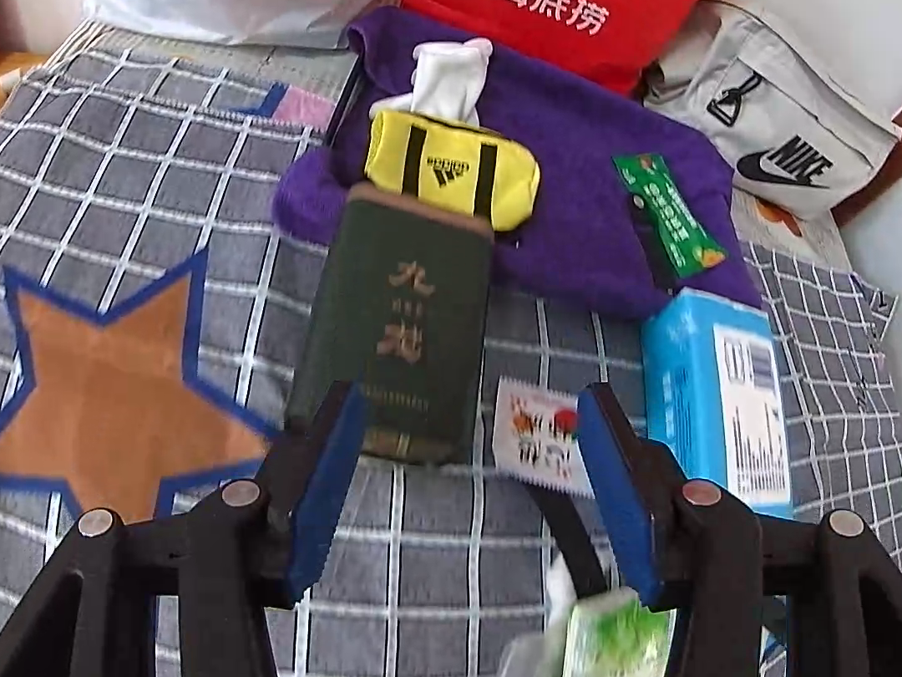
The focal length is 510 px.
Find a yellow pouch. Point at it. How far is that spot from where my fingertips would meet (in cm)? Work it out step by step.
Where the fingertips would meet: at (469, 397), depth ≈ 13.1 cm
Yellow pouch: at (458, 168), depth ≈ 31.6 cm
Forward = object depth − fingertip depth = 31.6 − 13.1 = 18.5 cm
Right of the fingertips ≈ -0.7 cm
Down from the fingertips ≈ -9.4 cm
Straight-line distance = √(forward² + right² + down²) = √(18.5² + (-0.7)² + (-9.4)²) = 20.8 cm
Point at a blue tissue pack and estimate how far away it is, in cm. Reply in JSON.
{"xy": [708, 348], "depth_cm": 28.5}
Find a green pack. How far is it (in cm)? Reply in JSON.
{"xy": [647, 179], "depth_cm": 43.1}
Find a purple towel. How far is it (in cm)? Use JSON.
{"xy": [564, 269], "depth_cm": 30.6}
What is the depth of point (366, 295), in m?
0.220
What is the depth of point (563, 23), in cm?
38.7
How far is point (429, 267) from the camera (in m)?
0.239
